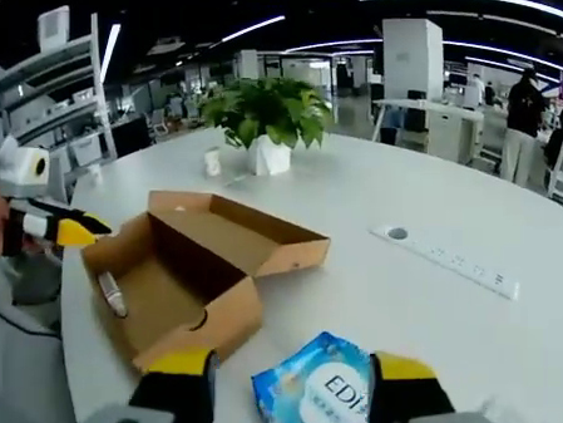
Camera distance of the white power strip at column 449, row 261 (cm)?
Roughly 38 cm
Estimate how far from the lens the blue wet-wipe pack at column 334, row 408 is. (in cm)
Roughly 18 cm
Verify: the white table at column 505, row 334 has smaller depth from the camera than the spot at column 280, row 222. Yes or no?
Yes
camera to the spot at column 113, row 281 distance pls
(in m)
Roughly 0.36 m
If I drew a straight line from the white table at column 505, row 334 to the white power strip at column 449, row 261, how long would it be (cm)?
Roughly 17 cm
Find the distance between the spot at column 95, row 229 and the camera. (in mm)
Roughly 277 mm
